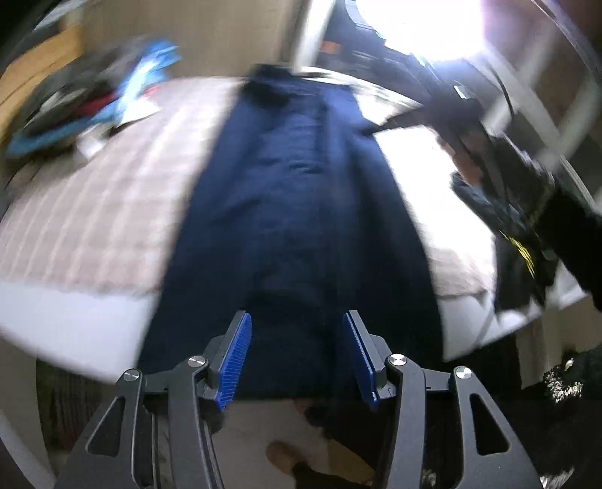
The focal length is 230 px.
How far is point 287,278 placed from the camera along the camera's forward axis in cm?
19.5

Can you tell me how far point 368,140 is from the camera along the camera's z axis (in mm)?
339

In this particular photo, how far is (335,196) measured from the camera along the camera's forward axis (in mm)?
256

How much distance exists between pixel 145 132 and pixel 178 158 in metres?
0.11

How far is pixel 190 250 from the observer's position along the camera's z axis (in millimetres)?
189

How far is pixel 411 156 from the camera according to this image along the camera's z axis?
1.265 feet

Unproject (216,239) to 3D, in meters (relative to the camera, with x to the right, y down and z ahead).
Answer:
(-0.073, -0.014, 0.199)

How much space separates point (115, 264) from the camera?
16.8cm

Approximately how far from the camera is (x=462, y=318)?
22.5 cm

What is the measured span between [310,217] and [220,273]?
0.10 metres

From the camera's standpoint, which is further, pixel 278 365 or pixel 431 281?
pixel 431 281

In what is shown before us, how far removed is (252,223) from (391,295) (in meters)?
0.15

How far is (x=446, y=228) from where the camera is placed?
300 mm

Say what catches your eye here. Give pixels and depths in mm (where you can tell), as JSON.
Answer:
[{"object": "navy garment", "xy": [293, 210], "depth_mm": 231}, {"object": "checked bedspread", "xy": [86, 210]}]

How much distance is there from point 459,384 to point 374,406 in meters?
0.03

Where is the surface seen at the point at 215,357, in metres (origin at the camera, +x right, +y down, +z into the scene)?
(-0.031, 0.039, 0.077)

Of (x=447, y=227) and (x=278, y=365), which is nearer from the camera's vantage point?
(x=278, y=365)

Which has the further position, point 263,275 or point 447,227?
point 447,227
